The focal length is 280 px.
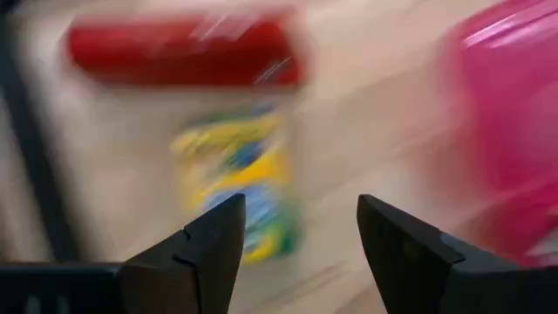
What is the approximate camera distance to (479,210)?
252 mm

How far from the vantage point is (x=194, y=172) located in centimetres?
23.3

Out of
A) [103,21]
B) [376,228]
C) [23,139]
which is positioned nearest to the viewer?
[376,228]

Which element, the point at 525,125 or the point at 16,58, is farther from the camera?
the point at 525,125

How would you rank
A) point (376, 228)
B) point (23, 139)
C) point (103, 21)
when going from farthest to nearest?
point (103, 21) > point (23, 139) > point (376, 228)

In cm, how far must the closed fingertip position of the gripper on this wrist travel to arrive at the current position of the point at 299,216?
13.2

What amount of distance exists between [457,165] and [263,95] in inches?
7.44

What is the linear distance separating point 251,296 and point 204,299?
0.176m

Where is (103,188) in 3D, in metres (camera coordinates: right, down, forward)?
(-0.144, 0.024, 0.228)

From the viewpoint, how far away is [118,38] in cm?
21.8

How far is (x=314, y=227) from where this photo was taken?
237 millimetres

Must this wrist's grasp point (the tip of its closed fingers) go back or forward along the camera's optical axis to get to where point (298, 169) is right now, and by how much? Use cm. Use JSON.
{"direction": "forward", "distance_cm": 13.7}

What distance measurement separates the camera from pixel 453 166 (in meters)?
0.259

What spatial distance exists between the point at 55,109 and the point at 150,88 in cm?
7.9

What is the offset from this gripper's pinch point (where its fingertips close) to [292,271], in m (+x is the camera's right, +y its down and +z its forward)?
(-0.001, 0.072, 0.120)

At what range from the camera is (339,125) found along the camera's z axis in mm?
258

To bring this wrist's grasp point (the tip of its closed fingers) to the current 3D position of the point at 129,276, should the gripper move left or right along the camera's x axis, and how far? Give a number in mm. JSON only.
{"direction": "left", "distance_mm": 30}

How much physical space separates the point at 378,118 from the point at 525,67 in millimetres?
171

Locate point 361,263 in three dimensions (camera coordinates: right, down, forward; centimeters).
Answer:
(6.8, 8.8, 23.6)

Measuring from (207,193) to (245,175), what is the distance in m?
0.033

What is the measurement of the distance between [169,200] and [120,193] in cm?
4.0

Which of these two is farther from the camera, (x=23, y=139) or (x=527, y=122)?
(x=527, y=122)

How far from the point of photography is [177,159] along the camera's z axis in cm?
23.8

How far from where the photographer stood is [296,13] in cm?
27.9

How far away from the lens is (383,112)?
0.265 m

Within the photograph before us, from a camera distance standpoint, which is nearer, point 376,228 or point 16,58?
point 376,228

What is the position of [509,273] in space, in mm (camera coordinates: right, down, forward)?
(37, 19, 45)
